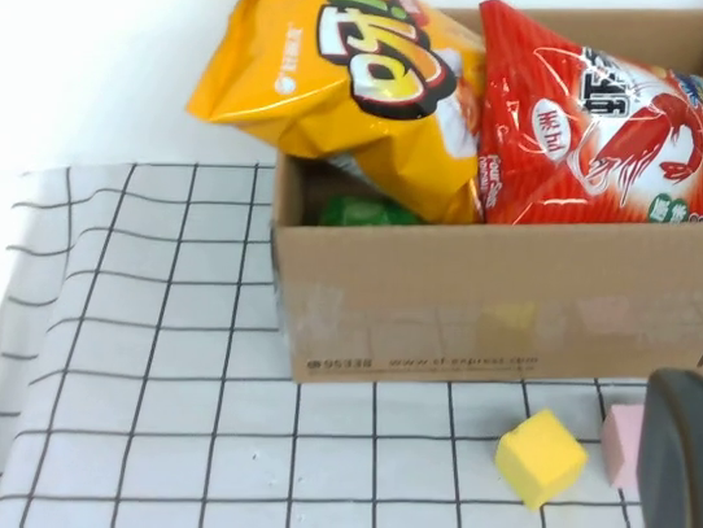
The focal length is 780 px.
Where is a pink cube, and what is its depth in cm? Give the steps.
Pixel: (621, 443)
Edge pixels: (617, 488), (624, 405)
Apparent span = √((624 - 617)² + (488 - 405)²) = 83 px
Physical span ≈ 4.8 cm
Depth = focal length · physical span / apparent span = 780 · 4.8 / 83 = 45.1 cm
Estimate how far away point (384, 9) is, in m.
0.461
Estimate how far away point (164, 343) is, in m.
0.523
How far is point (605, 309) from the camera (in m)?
0.450
